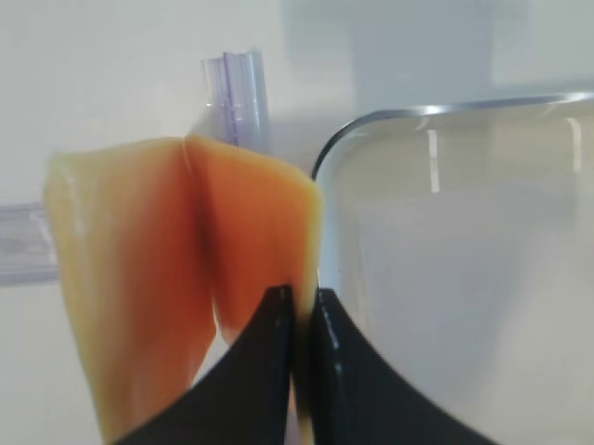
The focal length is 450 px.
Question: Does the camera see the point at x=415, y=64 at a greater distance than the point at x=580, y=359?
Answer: no

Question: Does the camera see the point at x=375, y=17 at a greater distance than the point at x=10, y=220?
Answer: no

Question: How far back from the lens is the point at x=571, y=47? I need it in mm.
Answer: 168 mm

